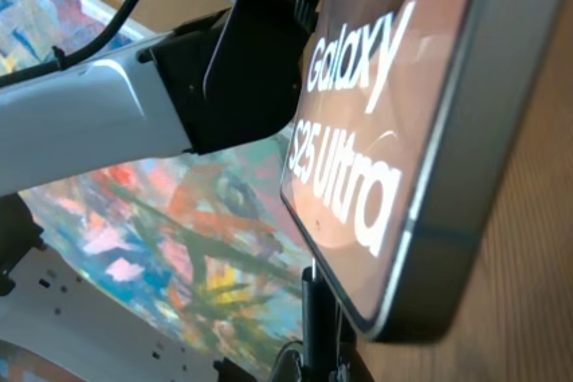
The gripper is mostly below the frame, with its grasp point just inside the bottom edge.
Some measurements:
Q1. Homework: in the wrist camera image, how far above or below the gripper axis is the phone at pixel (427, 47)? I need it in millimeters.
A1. The phone is 69 mm up.

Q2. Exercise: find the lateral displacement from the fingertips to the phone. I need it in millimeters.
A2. About 13 mm right, I think.

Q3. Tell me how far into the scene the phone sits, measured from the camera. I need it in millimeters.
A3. Around 44 mm.

